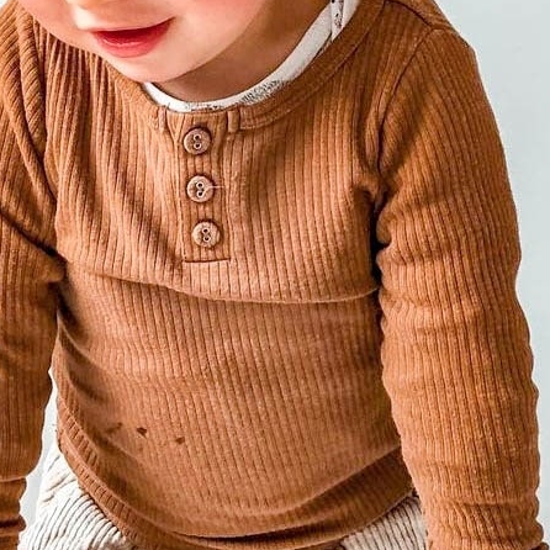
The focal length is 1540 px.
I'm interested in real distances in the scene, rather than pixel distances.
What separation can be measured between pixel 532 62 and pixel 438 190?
0.49 m

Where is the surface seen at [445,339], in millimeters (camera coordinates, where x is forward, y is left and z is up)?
(860, -95, -36)

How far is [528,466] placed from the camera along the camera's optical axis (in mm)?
873

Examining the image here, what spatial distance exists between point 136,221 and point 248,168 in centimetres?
7

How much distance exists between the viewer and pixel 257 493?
1.02 metres

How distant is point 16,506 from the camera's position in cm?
93

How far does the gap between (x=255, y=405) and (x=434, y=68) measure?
0.24 m

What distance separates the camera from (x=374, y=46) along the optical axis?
870 millimetres

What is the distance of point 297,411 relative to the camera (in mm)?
976

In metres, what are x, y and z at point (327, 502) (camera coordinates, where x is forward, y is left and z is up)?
(1.04, -0.04, -0.15)

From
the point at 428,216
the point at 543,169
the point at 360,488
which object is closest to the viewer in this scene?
the point at 428,216

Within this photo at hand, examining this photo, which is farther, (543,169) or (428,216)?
(543,169)

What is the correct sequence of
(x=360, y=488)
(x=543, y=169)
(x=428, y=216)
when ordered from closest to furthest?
(x=428, y=216)
(x=360, y=488)
(x=543, y=169)

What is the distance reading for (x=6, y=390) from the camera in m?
0.92

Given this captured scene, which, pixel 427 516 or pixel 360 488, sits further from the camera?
pixel 360 488

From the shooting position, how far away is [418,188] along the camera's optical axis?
85 cm

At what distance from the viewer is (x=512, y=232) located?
88 centimetres

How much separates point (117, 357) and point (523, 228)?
522 mm

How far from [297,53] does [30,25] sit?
0.16 meters

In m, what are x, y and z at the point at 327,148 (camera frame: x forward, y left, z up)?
(0.86, -0.03, 0.07)

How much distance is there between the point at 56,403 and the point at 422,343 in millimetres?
364

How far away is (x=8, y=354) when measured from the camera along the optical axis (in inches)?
36.3

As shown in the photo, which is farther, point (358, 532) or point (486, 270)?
point (358, 532)
